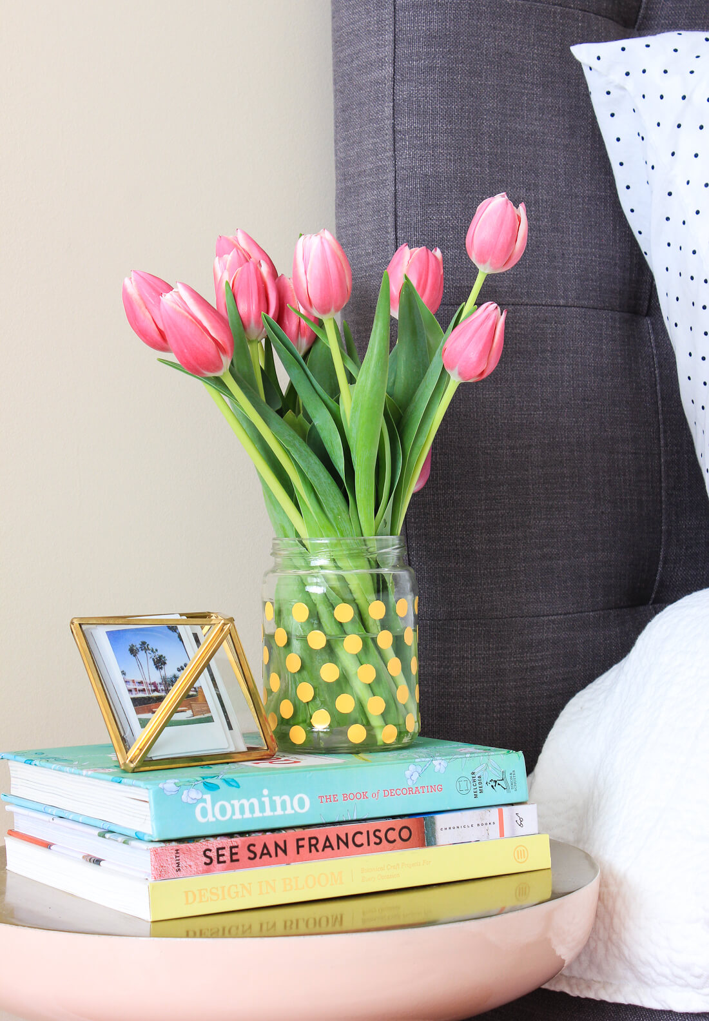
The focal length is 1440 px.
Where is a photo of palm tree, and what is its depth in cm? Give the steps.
Location: (156, 672)
Edges: (125, 628), (193, 723)
Apparent size = √((193 − 125)² + (723 − 628)²) = 117 px
Actual size ≈ 7.5 cm
Depth = focal length × actual size ÷ apparent size = 1440 × 7.5 ÷ 117 = 92.3 cm
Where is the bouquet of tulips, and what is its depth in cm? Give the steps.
Location: (335, 447)
Edges: (327, 231), (339, 746)
Apparent size = √((339 − 327)² + (746 − 231)²) = 515 px
Actual size ≈ 35.1 cm
Depth = focal length × actual size ÷ apparent size = 1440 × 35.1 ÷ 515 = 98.1 cm
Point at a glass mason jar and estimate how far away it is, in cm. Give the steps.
Location: (340, 645)
Edges: (336, 539), (344, 749)
Apparent size = √((344 − 336)² + (749 − 539)²) = 210 px
Actual size ≈ 14.1 cm
Depth = focal length × actual size ÷ apparent size = 1440 × 14.1 ÷ 210 = 96.7 cm
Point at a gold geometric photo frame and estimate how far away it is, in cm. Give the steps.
Location: (176, 697)
Edges: (71, 625), (275, 751)
Apparent size = √((275 − 71)² + (751 − 625)²) = 240 px
Actual size ≈ 15.3 cm
Depth = focal length × actual size ÷ apparent size = 1440 × 15.3 ÷ 240 = 91.8 cm
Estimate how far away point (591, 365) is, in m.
1.266
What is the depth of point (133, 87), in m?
1.260
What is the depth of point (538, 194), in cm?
125.5
